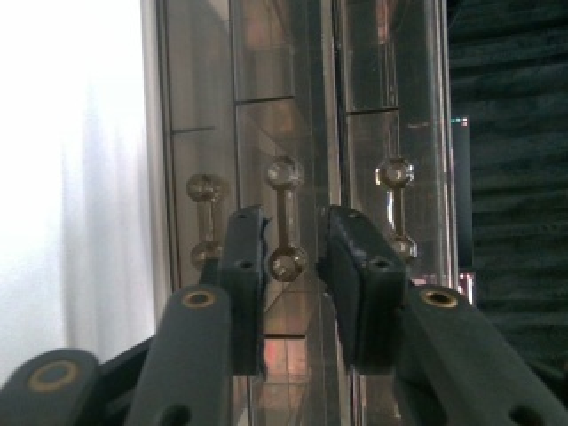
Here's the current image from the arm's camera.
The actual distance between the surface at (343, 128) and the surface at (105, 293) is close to 0.10 m.
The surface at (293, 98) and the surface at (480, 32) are 2.39 m apart.
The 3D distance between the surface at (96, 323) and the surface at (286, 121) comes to 0.09 m.
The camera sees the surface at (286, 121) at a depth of 0.14 m.
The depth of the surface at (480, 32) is 2.09 m.
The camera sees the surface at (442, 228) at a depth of 0.13 m.
